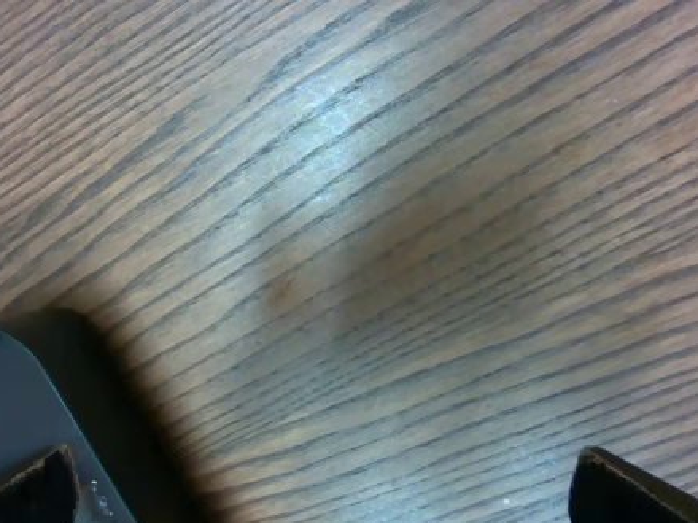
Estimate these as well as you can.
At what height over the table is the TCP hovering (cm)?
9.6 centimetres
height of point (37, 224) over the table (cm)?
0.0 centimetres
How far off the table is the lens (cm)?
18.0 centimetres
